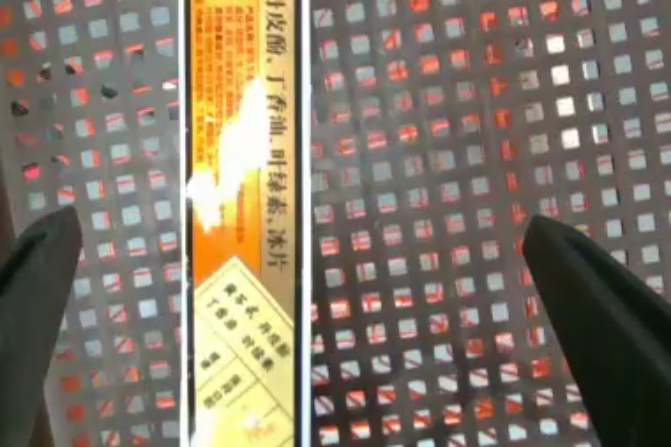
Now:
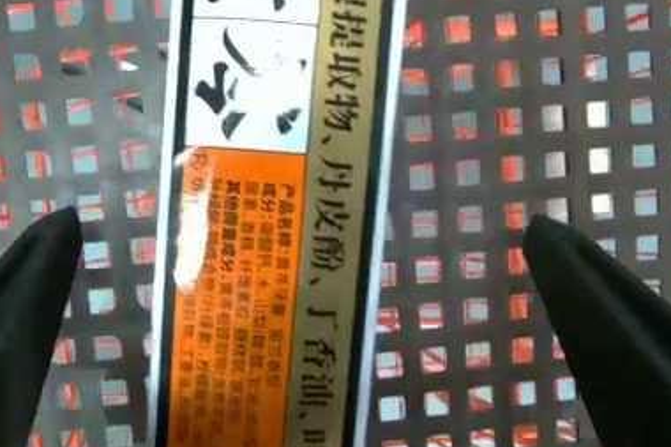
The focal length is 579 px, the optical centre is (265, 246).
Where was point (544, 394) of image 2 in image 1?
[466, 192]
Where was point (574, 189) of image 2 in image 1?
[471, 44]
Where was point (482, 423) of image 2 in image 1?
[423, 216]
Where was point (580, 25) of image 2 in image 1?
out of view
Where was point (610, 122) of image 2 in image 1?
out of view
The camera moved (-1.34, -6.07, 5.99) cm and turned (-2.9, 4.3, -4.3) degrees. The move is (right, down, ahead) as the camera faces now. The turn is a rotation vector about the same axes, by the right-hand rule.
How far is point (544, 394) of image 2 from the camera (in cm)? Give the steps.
In image 1: (466, 192)
Lens distortion: small
Corrected for the turn = (466, 192) rotated by (2.9, -4.3, 4.3) degrees = (424, 177)
Shift in y = 177 − 394 = -217 px
Pixels from centre = 177 − 246 = -69 px
Depth = (focal length × move down − pixels from centre × move ahead) / shift = (579 × (-6.07) − (-69) × 5.99) / (-217) = (-3514.53 − (-413.31)) / (-217) = -3101.22 / (-217) = 14.3 cm
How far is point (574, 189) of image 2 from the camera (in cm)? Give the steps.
In image 1: (471, 44)
Lens distortion: small
Corrected for the turn = (471, 44) rotated by (2.9, -4.3, 4.3) degrees = (442, 30)
Shift in y = 30 − 189 = -159 px
Pixels from centre = 30 − 246 = -216 px
Depth = (focal length × move down − pixels from centre × move ahead) / shift = (579 × (-6.07) − (-216) × 5.99) / (-159) = (-3514.53 − (-1293.84)) / (-159) = -2220.69 / (-159) = 14.0 cm
